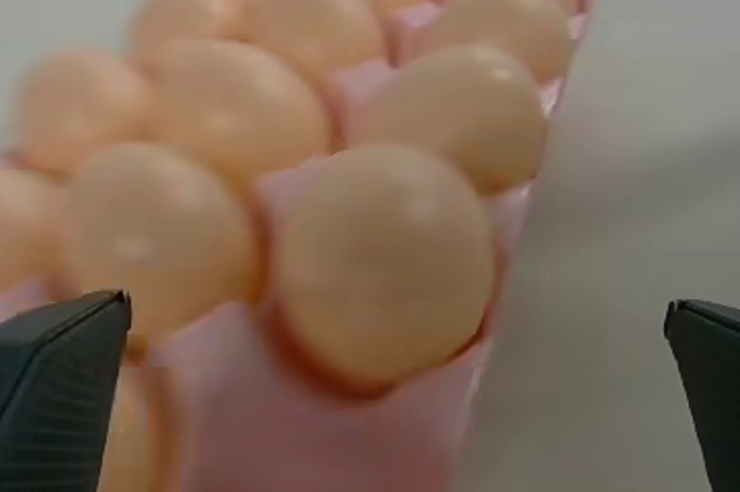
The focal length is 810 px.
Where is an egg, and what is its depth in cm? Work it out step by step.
Location: (511, 13)
Edge pixels: (443, 12), (571, 40)
Size in pixels = √((571 − 443)² + (40 − 12)²) = 131 px
Actual size ≈ 3.1 cm
Distance = focal length × actual size / size in pixels = 810 × 3.1 / 131 = 19.2 cm
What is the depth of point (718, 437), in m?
0.09
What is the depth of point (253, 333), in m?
0.14
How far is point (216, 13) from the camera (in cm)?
20.1
